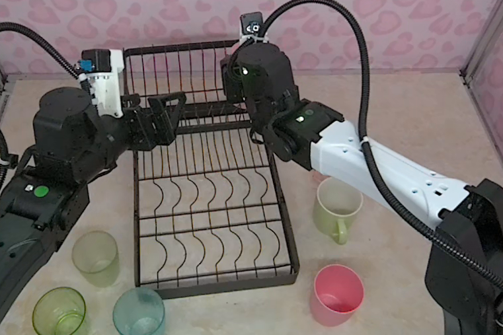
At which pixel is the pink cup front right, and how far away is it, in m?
(338, 292), 0.859 m
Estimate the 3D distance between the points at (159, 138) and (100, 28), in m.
0.577
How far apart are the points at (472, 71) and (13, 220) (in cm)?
114.6
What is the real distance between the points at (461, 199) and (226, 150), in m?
0.588
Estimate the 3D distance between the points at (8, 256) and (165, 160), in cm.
56.1
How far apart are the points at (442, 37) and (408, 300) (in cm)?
63.5
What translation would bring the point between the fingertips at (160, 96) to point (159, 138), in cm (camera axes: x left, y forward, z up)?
-0.6, -7.5, -5.9
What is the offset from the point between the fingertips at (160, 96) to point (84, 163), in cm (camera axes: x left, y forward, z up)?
7.8, -14.5, -8.7
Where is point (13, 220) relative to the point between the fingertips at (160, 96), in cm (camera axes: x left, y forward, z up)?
13.3, -22.5, -13.9
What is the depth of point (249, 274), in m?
0.887
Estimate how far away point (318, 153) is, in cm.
61.4
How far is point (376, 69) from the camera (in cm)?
126.6
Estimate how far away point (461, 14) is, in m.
1.141
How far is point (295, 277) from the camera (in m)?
0.868
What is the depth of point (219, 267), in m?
0.893
